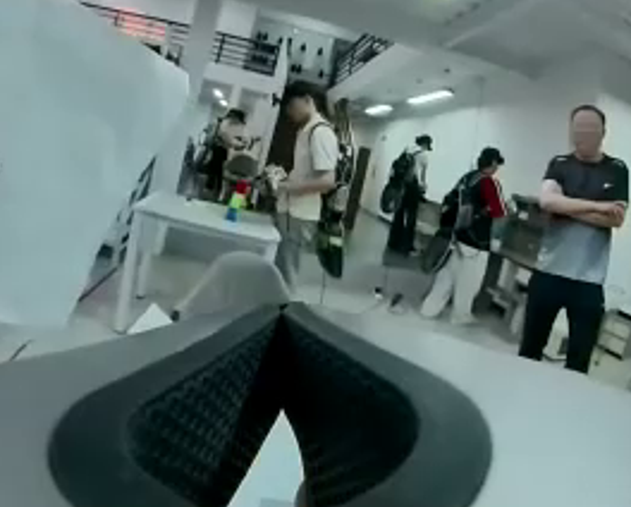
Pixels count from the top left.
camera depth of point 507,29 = 280.3 cm
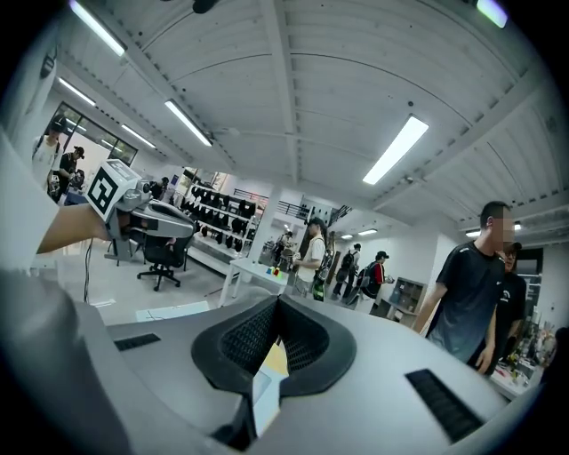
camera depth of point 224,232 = 278.6 cm
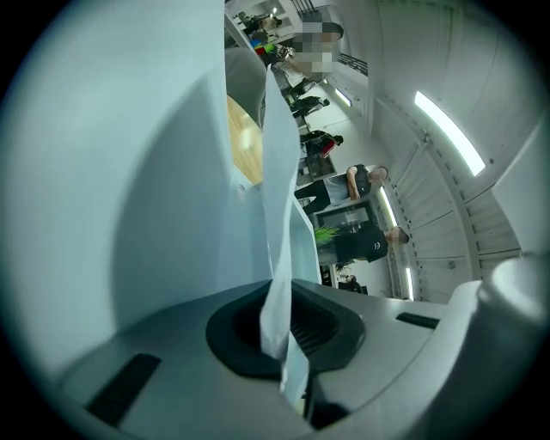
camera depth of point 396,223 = 251.9 cm
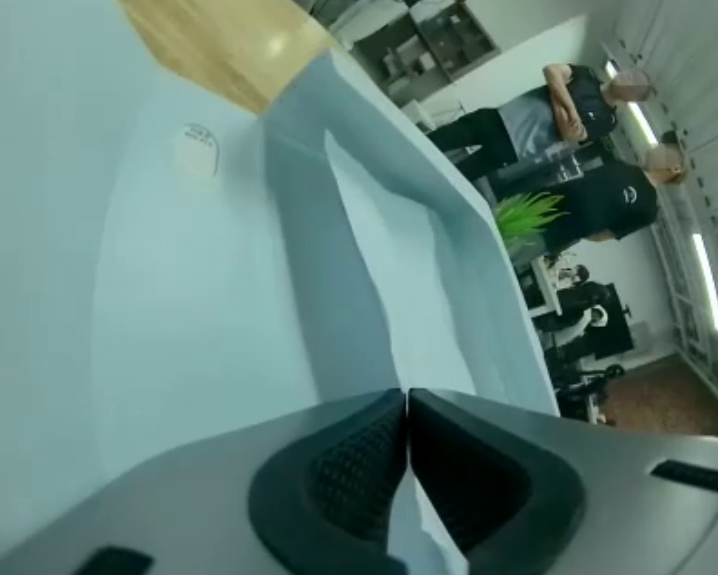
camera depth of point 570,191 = 104.0 cm
